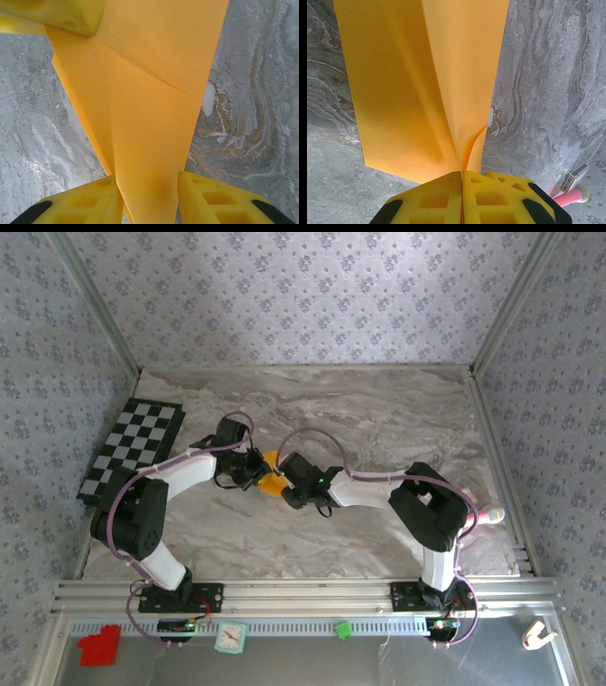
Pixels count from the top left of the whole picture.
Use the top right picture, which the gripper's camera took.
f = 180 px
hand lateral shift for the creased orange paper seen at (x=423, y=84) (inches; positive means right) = -0.8
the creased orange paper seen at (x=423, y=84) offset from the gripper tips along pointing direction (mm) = 25
